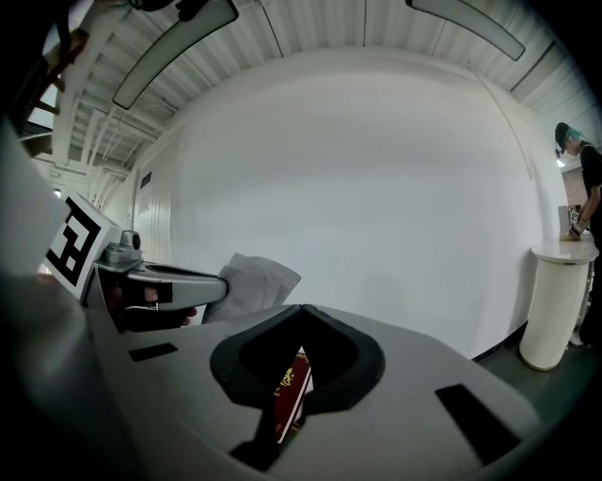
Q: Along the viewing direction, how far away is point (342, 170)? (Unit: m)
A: Roughly 0.610 m from the viewpoint.
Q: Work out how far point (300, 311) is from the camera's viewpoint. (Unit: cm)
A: About 9.7 cm from the camera.
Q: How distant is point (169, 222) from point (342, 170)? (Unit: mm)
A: ~1290 mm
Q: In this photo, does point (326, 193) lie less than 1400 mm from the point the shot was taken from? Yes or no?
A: Yes.
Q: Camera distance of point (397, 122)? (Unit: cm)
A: Depth: 54.2 cm.
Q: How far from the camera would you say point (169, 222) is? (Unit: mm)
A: Depth: 891 mm.
